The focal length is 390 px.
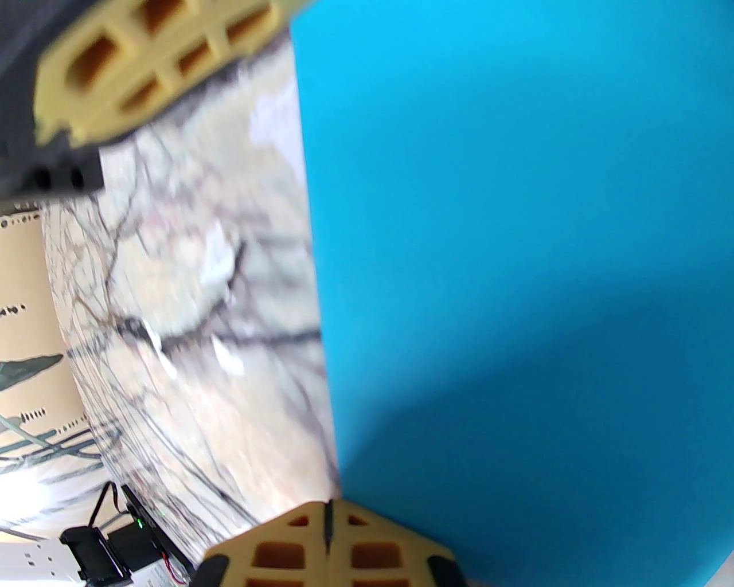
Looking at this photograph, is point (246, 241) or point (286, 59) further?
point (246, 241)

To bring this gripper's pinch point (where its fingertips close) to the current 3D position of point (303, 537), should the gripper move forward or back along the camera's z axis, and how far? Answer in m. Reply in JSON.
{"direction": "back", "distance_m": 0.022}

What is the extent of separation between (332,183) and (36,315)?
663 millimetres

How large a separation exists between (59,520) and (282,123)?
835 millimetres

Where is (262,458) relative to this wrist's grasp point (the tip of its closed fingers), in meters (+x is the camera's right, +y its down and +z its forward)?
(-0.024, 0.001, 0.022)

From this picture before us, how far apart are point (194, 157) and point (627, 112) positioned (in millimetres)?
100

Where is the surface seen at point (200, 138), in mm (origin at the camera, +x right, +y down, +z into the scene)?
(-35, -43, 92)

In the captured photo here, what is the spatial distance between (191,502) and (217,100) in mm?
212

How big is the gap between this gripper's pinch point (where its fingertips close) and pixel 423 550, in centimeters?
3.4

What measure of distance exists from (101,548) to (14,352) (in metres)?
0.37

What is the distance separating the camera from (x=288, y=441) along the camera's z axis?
9.9 cm

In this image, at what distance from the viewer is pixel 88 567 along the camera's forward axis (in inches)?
10.73

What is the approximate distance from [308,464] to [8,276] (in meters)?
0.65

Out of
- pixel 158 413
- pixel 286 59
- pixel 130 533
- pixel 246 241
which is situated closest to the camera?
pixel 286 59

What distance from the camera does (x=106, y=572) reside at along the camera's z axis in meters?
0.28

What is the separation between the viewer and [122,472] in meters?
0.41

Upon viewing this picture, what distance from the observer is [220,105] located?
0.08 metres

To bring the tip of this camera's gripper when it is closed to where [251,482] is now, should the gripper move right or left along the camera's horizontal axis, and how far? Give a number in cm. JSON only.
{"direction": "left", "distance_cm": 3.1}

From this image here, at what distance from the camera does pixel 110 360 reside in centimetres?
23.1

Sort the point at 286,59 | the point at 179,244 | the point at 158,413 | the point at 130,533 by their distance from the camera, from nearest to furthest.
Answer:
1. the point at 286,59
2. the point at 179,244
3. the point at 158,413
4. the point at 130,533

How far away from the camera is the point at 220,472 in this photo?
14.2 cm

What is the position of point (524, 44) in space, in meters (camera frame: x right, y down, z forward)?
(0.026, -0.034, 0.037)

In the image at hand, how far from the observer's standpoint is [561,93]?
3.7cm

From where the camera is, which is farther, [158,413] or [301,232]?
[158,413]

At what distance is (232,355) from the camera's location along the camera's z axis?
0.11 meters

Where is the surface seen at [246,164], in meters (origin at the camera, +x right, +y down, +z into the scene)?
(-0.019, -0.030, 0.082)

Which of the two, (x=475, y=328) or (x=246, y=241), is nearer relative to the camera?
(x=475, y=328)
